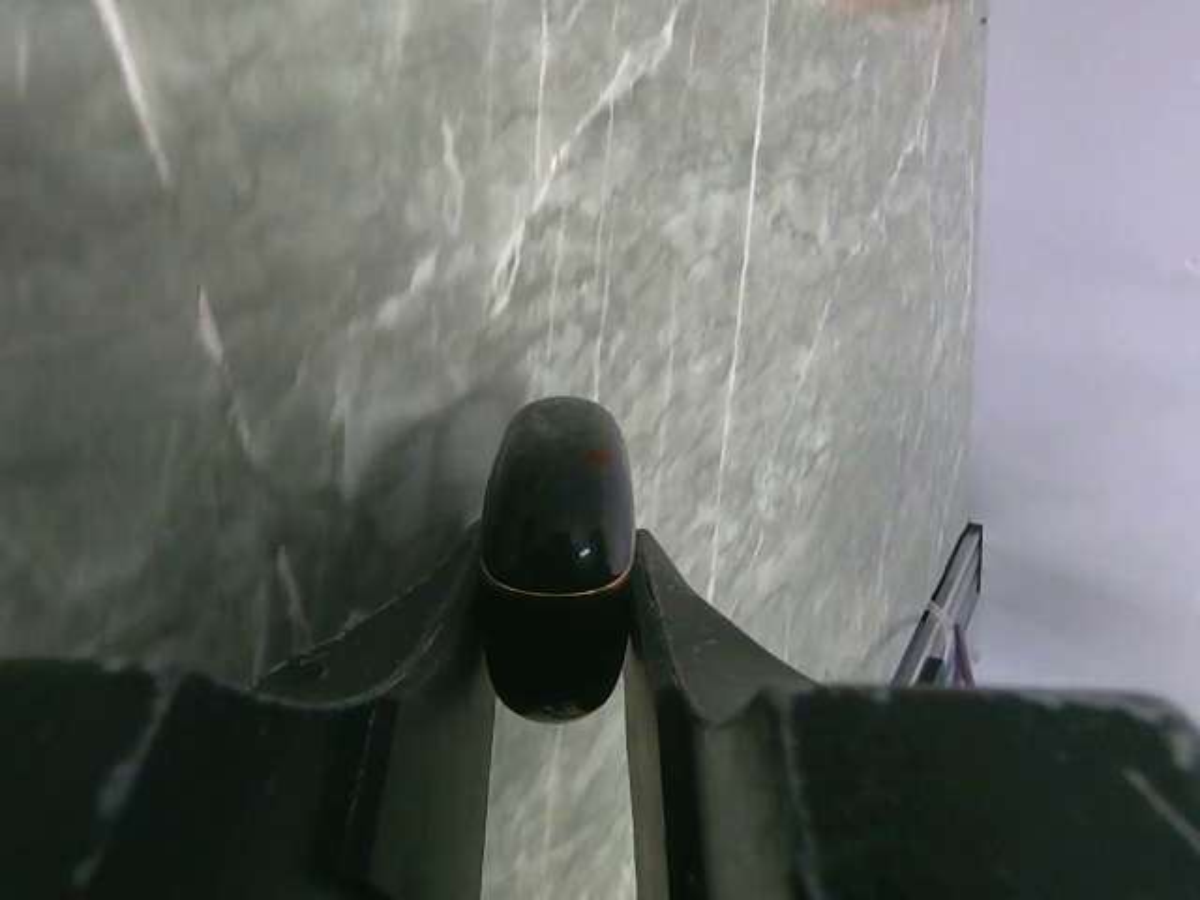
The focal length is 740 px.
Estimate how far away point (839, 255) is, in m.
0.31
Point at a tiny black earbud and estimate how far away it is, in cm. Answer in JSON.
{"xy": [559, 529], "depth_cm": 10.5}
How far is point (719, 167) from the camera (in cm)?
22.1
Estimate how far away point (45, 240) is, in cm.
8.8
